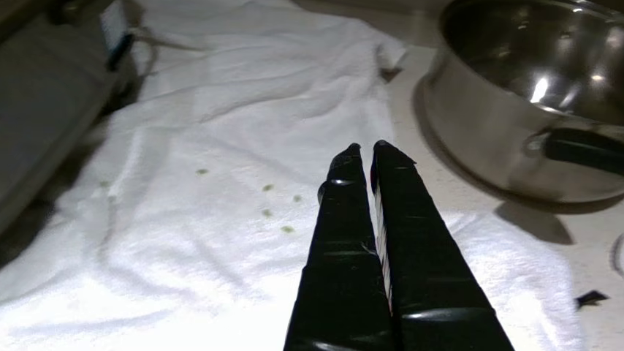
Q: Depth of point [592, 196] from the viewer in inches?
A: 16.5 inches
Q: Checking: how far is point [548, 285] from point [599, 62] in inches?
A: 13.5 inches
Q: Is the white cloth seen at [218, 133] in front of point [210, 50], as seen from the camera?
A: Yes
Q: Point [80, 224] is how far from the camera in inches?
A: 14.8 inches
Q: Point [599, 62] closer than 40 inches to the lens?
A: Yes
